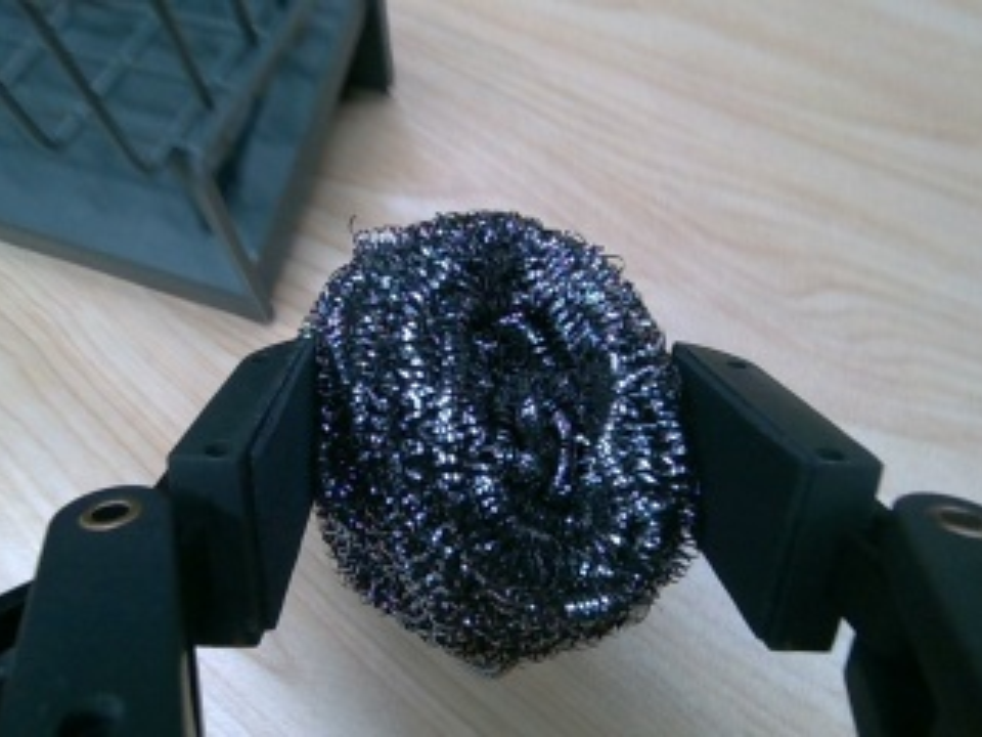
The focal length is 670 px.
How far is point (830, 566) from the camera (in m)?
0.07
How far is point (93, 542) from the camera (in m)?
0.06
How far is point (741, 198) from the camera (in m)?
0.19
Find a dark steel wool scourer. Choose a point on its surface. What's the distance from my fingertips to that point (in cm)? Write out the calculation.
Where the fingertips would meet: at (490, 407), depth ≈ 11.2 cm
Dark steel wool scourer: at (507, 499), depth ≈ 8.3 cm
Forward = object depth − fingertip depth = 8.3 − 11.2 = -2.9 cm
Right of the fingertips ≈ 0.0 cm
Down from the fingertips ≈ 1.0 cm
Straight-line distance = √(forward² + right² + down²) = √((-2.9)² + 0.0² + 1.0²) = 3.1 cm
